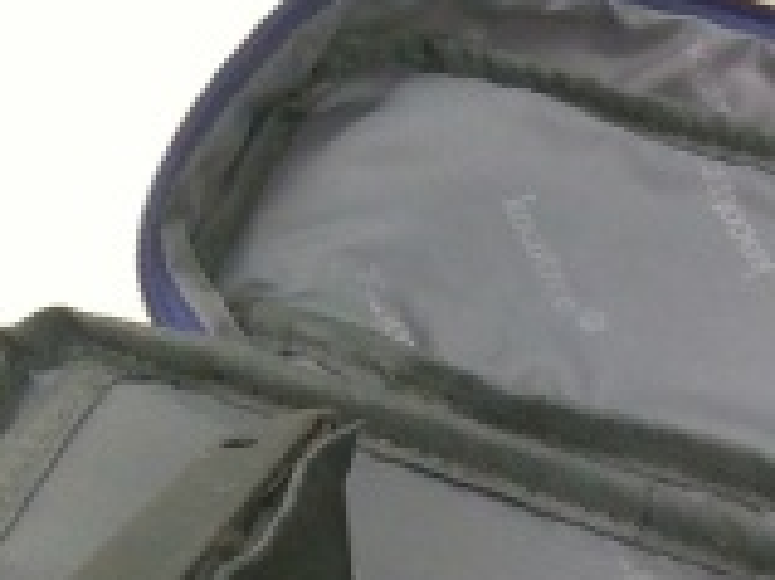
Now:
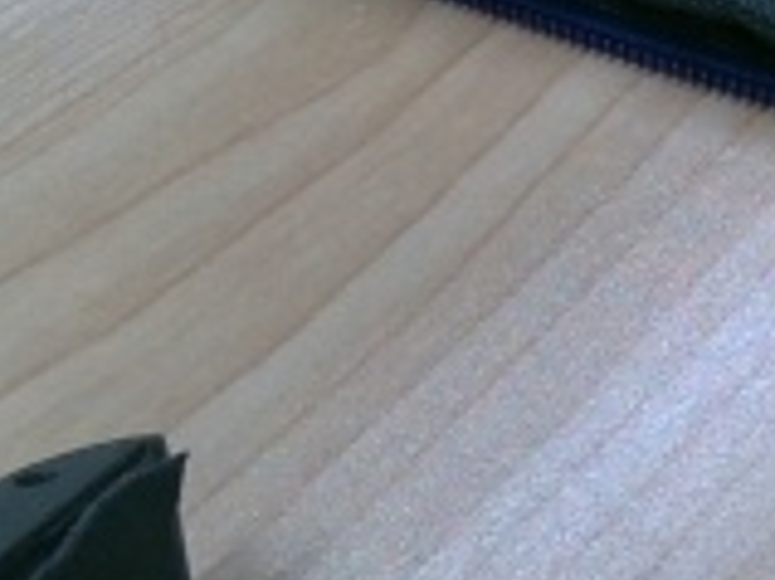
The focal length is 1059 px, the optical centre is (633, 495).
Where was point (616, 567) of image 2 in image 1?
out of view
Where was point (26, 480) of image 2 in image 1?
on the gripper
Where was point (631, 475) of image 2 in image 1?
out of view
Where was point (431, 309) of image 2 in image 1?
out of view
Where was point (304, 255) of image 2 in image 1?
out of view
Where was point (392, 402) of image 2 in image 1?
out of view
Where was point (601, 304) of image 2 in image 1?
out of view
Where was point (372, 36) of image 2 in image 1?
out of view
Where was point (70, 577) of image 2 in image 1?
on the gripper
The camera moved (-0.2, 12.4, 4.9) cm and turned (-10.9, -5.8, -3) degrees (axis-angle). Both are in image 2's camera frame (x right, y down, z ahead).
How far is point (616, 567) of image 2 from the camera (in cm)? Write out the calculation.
Match in image 1: out of view, so can't triangulate
Depth ~ 10.2 cm
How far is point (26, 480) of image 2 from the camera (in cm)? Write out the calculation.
Match in image 1: it moves with the camera, so can't triangulate
Depth ~ 7.6 cm
